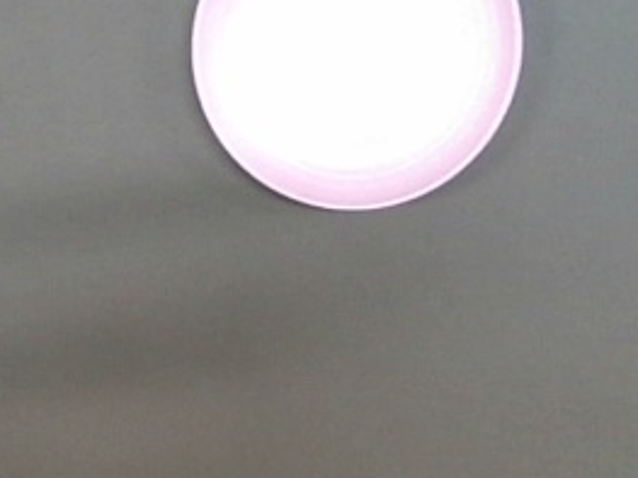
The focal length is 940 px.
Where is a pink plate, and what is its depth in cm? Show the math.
Pixel: (357, 44)
Opposite edges: (190, 46), (522, 46)
Size in pixels = 522 − 190 = 332 px
Real size ≈ 19.9 cm
Depth = focal length × real size / size in pixels = 940 × 19.9 / 332 = 56.3 cm
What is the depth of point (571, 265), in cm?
59.6
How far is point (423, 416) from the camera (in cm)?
63.1
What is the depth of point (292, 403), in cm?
64.3
